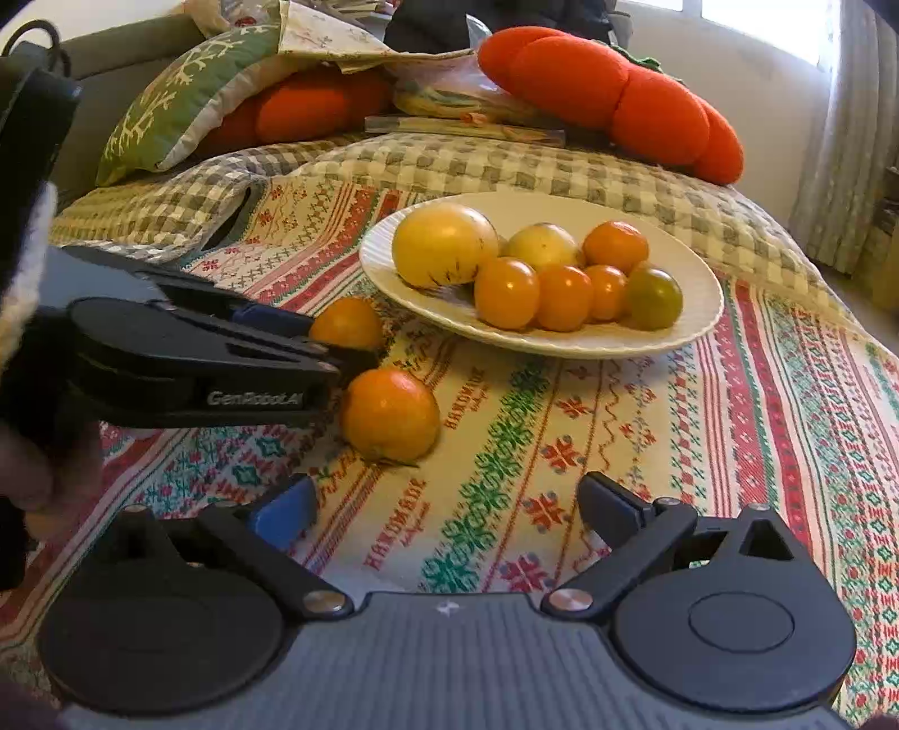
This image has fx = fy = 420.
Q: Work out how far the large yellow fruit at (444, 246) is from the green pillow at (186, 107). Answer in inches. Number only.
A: 16.9
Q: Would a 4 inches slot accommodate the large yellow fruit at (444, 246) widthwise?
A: Yes
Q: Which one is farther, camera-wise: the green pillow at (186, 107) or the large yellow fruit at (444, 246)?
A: green pillow
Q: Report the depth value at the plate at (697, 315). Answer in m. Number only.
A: 0.187
